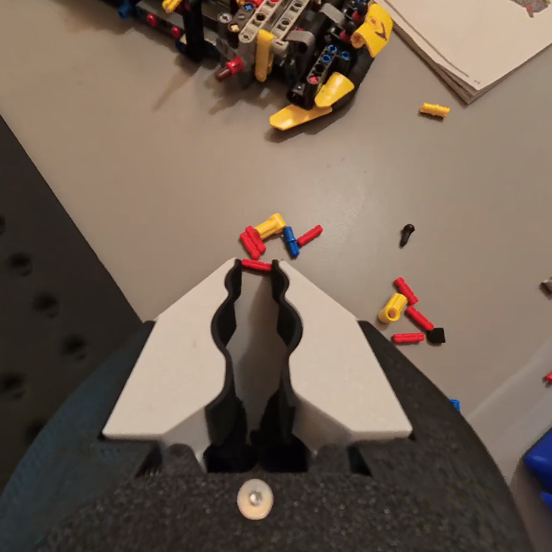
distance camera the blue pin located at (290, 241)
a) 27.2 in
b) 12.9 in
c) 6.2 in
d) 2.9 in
c

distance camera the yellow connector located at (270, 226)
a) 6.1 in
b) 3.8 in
a

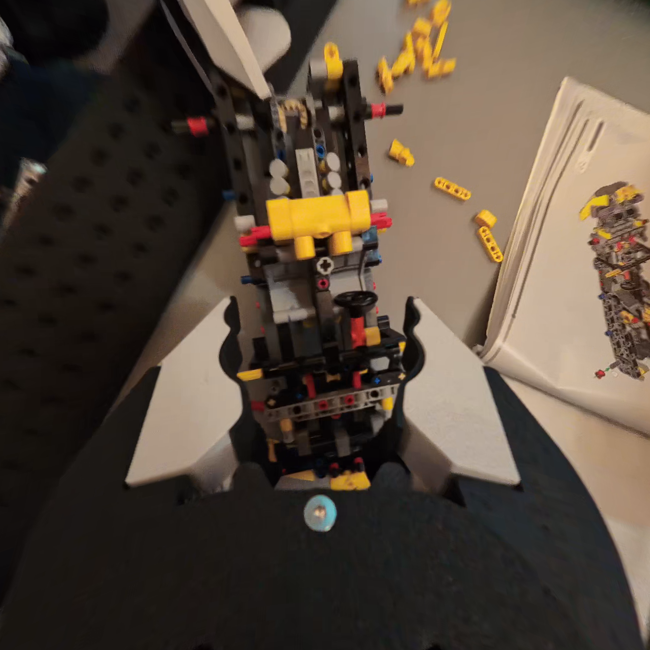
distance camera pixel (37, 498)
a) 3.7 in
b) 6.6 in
b

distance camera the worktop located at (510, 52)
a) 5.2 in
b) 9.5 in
b

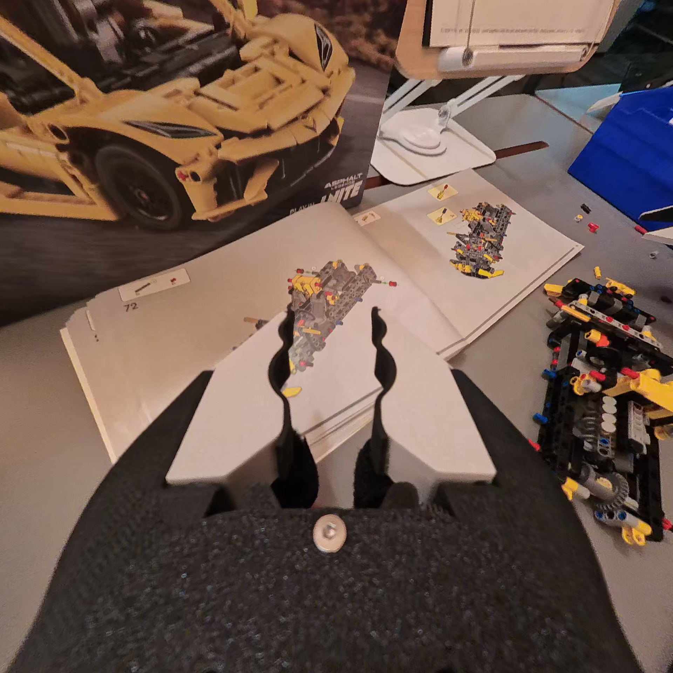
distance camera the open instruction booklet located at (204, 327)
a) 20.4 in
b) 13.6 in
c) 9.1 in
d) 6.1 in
c

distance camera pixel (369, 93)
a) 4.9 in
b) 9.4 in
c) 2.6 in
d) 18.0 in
b

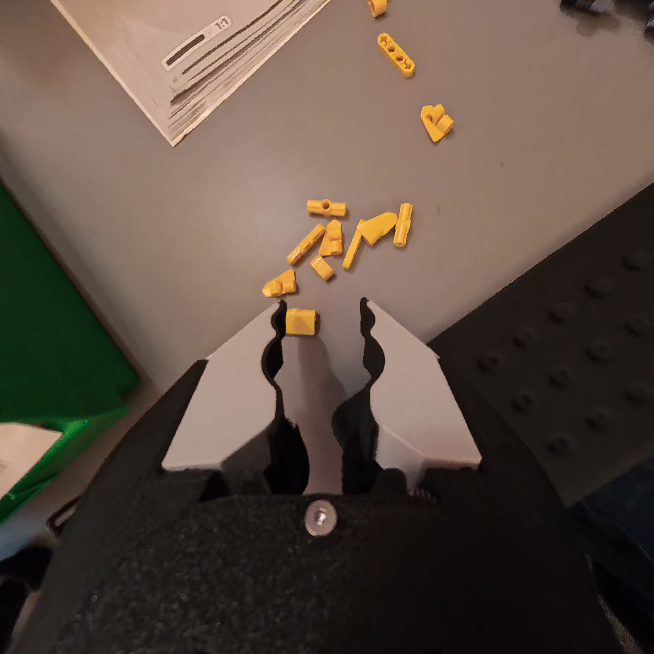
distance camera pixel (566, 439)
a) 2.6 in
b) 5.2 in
b

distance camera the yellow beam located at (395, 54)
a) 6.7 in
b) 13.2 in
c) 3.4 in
a

